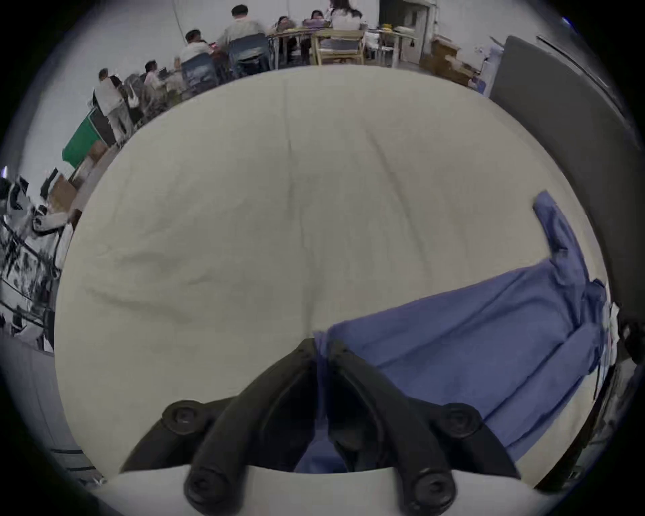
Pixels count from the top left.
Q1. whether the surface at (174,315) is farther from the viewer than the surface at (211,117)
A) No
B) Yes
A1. A

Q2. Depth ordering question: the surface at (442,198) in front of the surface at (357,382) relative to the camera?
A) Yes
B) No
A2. B

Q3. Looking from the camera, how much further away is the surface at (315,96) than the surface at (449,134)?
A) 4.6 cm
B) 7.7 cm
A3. B

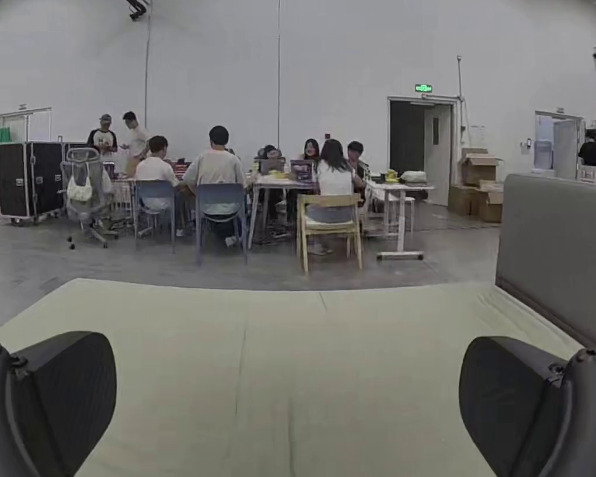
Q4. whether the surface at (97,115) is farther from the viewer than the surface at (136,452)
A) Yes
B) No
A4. A

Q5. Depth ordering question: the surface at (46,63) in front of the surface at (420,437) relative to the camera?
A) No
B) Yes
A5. A

